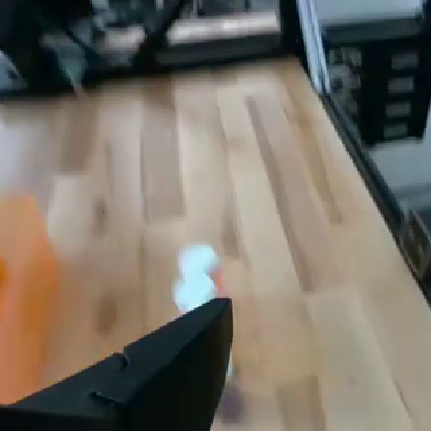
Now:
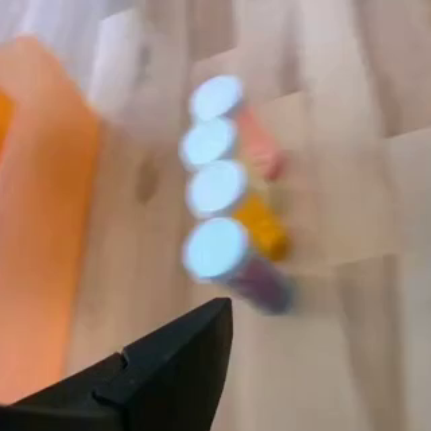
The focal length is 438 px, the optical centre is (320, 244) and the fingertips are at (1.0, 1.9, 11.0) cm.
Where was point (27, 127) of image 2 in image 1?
[12, 266]
